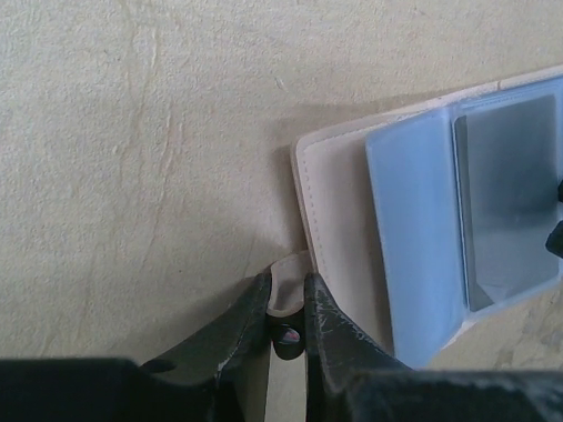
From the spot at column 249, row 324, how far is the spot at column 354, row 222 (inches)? about 2.8 inches
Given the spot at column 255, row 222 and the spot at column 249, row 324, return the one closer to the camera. the spot at column 249, row 324
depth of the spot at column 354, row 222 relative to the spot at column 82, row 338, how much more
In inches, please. about 0.9 inches
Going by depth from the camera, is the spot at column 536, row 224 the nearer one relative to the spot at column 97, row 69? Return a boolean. false
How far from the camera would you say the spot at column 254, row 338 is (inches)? about 3.5 inches
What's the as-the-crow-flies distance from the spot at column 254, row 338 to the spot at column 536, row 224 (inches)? about 6.2 inches
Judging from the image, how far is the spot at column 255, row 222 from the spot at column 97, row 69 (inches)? about 2.6 inches
